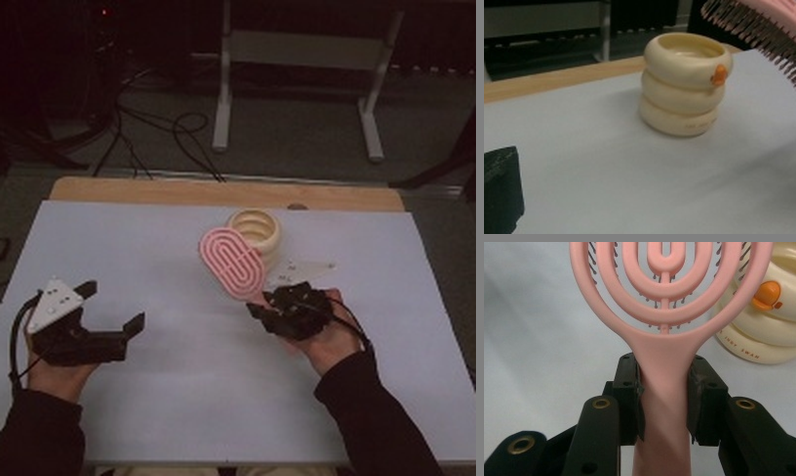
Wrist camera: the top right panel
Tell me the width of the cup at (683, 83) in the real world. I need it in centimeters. Just about 9.6 cm.
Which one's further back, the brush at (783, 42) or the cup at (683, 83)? That would be the cup.
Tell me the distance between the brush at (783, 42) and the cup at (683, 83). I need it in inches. It comes to 4.8 in.
